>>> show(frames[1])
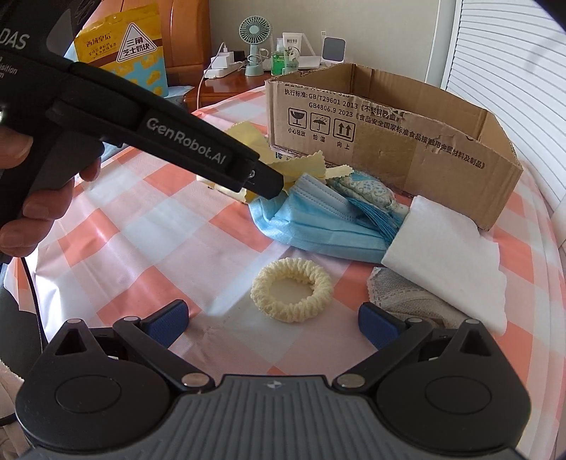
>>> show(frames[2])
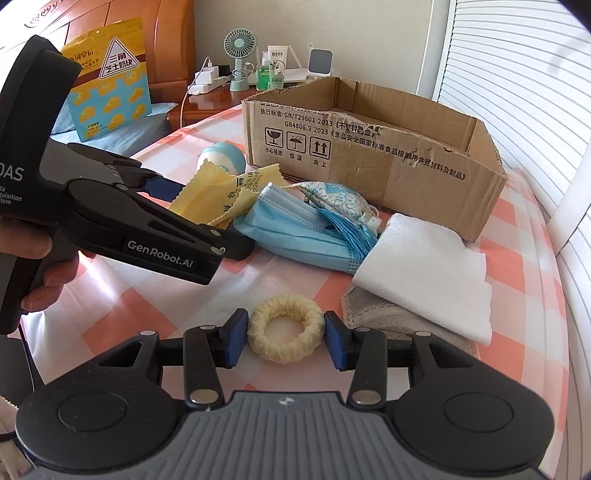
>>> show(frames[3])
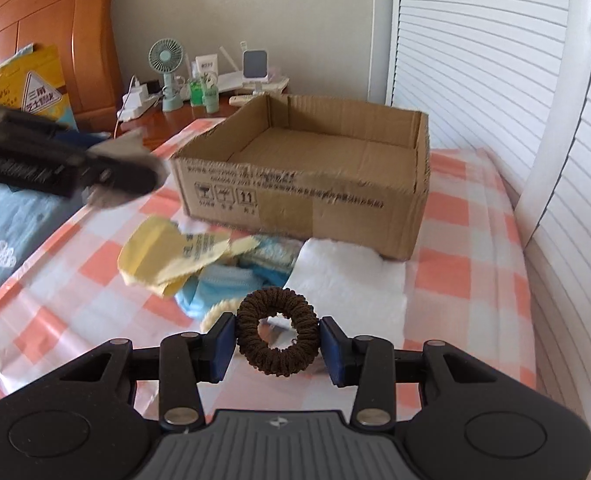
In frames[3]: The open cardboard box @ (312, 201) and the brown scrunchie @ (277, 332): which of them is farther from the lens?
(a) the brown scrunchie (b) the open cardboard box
(b)
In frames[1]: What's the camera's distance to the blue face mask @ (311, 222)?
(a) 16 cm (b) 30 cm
(a)
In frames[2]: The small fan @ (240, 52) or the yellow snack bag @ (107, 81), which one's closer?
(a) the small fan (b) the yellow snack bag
(b)
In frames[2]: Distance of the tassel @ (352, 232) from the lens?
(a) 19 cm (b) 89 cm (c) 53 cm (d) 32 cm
(a)
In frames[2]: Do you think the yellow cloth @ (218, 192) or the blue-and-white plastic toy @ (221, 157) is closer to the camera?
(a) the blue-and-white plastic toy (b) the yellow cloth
(b)
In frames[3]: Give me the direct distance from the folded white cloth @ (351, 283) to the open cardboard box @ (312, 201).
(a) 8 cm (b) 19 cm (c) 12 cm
(a)
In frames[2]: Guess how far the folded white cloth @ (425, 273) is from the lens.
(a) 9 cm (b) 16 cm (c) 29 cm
(b)
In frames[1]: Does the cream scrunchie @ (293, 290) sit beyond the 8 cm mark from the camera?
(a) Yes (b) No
(a)
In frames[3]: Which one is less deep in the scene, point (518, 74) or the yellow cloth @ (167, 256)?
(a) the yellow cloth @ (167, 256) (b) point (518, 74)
(a)
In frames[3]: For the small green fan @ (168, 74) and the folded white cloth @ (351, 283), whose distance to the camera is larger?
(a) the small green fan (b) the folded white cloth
(a)
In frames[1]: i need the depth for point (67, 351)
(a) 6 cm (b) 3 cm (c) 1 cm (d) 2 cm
(a)
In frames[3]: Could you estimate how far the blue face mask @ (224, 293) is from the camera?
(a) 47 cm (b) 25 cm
(b)
